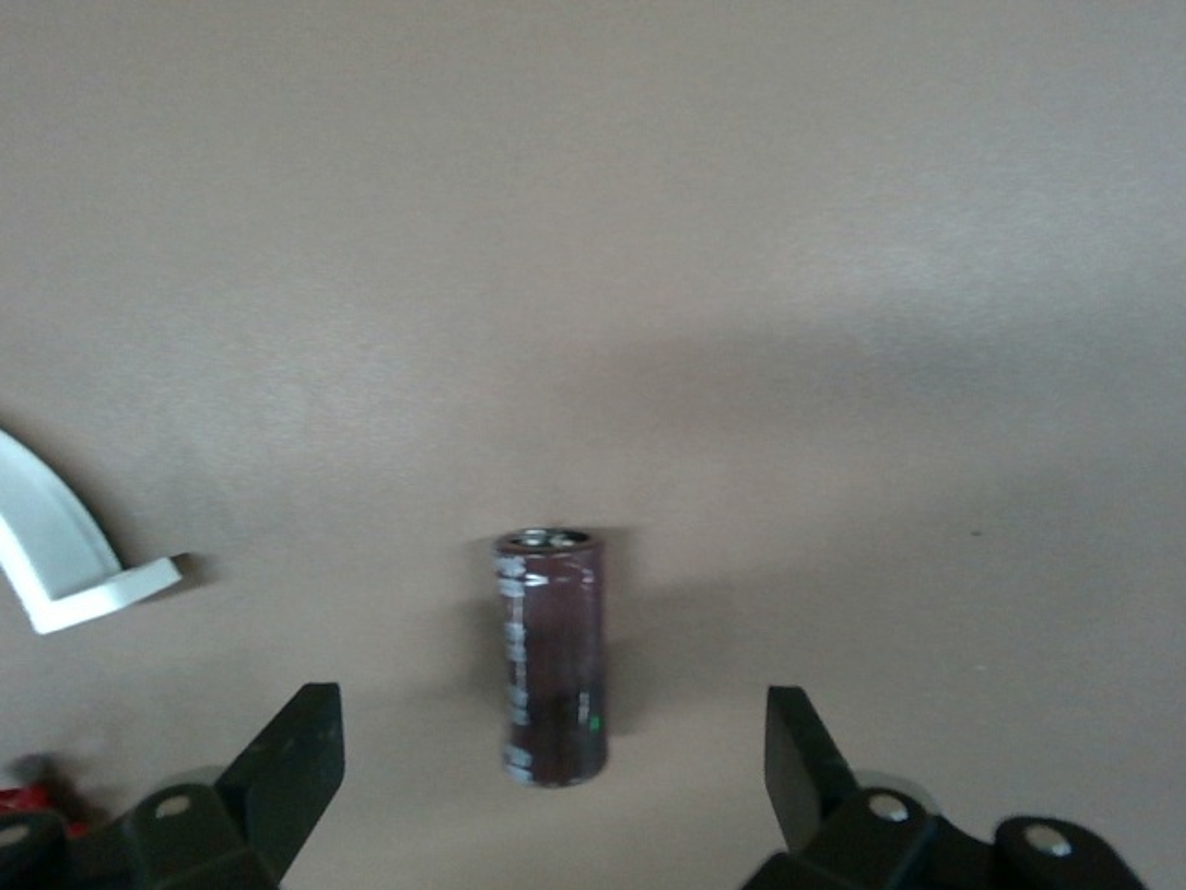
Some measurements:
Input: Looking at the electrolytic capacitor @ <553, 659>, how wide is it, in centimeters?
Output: That'd be about 2.5 cm.
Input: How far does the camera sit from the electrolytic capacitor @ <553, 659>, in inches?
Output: 7.0 in.
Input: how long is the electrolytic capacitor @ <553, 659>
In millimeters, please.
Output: I'd say 65 mm.
